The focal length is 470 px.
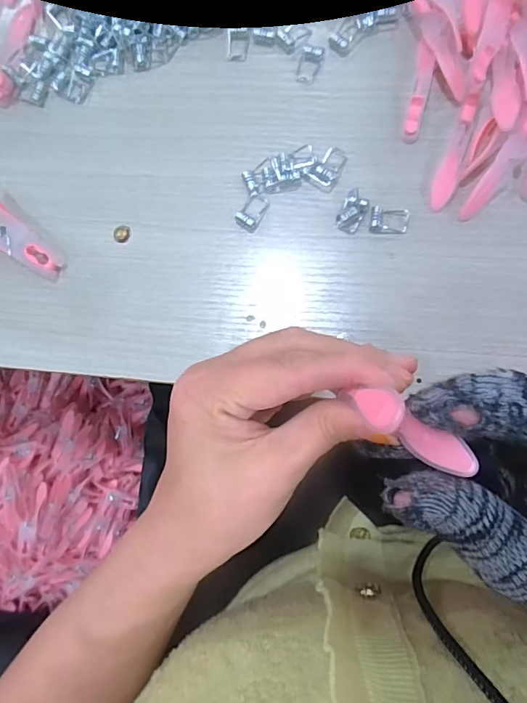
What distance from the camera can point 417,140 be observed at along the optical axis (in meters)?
0.296

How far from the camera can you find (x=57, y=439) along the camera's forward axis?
67.8cm

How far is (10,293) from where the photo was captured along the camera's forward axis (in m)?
0.312

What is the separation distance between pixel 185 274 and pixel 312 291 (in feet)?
0.271

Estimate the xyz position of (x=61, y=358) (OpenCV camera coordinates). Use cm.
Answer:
(-13.1, 0.4, 30.3)

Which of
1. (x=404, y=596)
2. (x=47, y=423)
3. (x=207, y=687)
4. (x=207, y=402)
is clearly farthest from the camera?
(x=47, y=423)

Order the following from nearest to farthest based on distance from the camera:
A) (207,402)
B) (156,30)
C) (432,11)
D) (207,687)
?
1. (207,402)
2. (207,687)
3. (432,11)
4. (156,30)

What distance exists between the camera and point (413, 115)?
0.959 ft

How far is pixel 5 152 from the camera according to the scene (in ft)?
1.084

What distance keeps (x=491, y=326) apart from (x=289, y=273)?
4.91 inches

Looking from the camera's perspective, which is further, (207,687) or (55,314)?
(55,314)

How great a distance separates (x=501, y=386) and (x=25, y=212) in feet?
1.027

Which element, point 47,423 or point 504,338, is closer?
point 504,338

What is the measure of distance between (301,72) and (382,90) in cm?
5.5

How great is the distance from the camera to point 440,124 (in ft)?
0.972

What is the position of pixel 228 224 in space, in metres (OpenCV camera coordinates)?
(-0.023, -0.082, 0.303)

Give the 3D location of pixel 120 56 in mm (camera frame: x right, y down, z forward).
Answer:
(-99, -204, 324)

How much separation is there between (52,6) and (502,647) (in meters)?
0.468

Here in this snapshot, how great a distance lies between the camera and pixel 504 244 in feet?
0.927

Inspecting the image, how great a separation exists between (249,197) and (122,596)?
23.7 centimetres

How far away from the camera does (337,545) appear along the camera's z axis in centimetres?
31.2

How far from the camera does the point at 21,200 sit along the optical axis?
1.066 ft

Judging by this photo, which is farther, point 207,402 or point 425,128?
point 425,128
